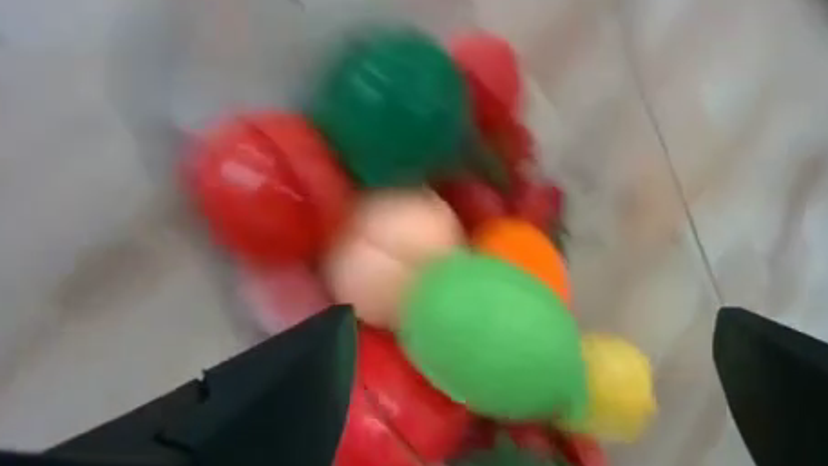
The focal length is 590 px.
Let me know the depth of the small dark red round fruit @ (269, 185). -> 18.9 cm.
How wide does the hand have to open to take the small dark red round fruit @ (269, 185)? -> 4.6 cm.
